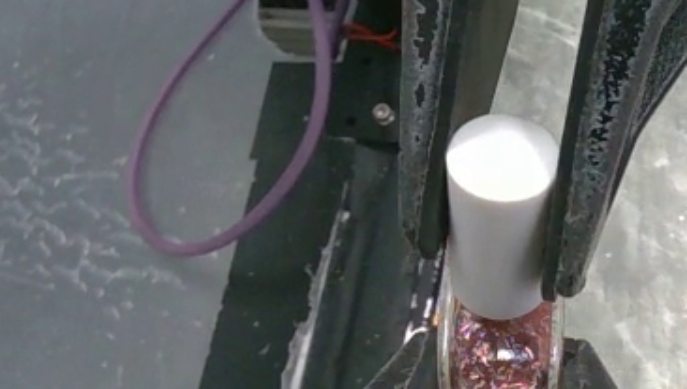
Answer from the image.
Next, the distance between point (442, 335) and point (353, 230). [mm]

Approx. 339 mm

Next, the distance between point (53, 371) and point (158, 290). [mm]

Approx. 71 mm

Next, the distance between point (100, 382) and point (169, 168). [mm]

Approx. 129 mm

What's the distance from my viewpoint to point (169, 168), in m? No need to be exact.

Approx. 0.52 m

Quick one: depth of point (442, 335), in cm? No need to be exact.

Approx. 13 cm

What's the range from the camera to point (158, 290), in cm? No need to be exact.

Approx. 49 cm

